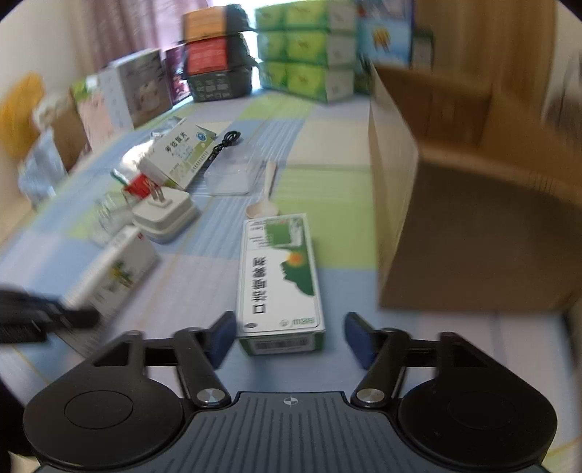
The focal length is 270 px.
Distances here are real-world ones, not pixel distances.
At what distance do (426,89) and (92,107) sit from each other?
136.7cm

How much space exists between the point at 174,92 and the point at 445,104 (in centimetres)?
66.3

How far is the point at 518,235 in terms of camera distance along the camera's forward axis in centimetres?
11.9

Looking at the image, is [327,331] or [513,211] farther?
[327,331]

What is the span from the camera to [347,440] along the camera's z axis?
4.4cm

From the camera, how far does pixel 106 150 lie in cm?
49.8

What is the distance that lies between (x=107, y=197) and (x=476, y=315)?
499 millimetres

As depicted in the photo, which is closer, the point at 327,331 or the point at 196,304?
the point at 327,331

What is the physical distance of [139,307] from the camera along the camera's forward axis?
22.0 centimetres

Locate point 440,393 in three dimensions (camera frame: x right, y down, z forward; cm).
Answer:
(3.7, 3.5, 5.3)

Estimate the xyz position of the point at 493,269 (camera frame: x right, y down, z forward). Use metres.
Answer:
(0.135, 0.012, 0.144)

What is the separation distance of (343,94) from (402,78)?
232 mm

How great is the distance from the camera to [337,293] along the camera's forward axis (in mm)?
222

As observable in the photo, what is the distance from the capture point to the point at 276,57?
1.802 ft

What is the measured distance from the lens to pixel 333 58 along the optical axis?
1.492 ft

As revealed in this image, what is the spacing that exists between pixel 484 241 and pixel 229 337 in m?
0.150

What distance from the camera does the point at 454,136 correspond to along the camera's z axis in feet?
1.227

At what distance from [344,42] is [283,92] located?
223 millimetres

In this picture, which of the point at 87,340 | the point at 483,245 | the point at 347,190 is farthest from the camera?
the point at 347,190

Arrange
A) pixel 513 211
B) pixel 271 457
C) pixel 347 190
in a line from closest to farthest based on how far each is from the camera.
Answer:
pixel 271 457 < pixel 513 211 < pixel 347 190

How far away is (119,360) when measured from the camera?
0.070 m

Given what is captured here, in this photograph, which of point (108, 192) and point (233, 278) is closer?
point (233, 278)

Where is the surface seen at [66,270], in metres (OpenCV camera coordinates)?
(-0.280, 0.024, 0.256)
